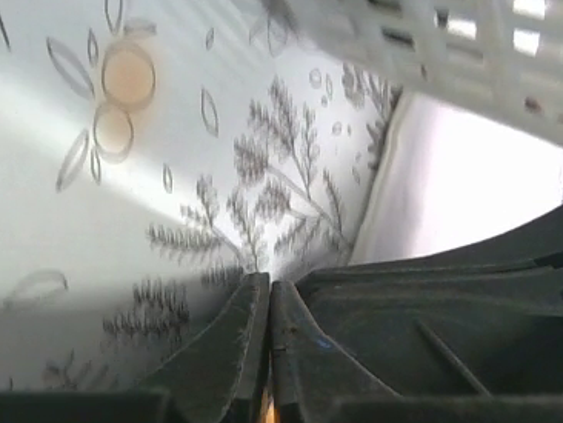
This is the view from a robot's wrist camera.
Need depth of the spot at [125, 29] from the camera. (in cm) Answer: 10.3 cm.
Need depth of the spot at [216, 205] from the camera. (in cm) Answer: 13.4 cm.
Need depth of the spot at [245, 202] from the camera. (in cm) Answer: 14.4 cm.
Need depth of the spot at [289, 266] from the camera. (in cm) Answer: 16.9 cm.
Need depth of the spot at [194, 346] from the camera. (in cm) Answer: 9.7 cm.
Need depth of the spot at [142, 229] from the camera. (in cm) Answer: 11.5 cm.
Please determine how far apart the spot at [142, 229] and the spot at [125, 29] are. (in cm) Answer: 3.7 cm.
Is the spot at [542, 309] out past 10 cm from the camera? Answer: Yes.
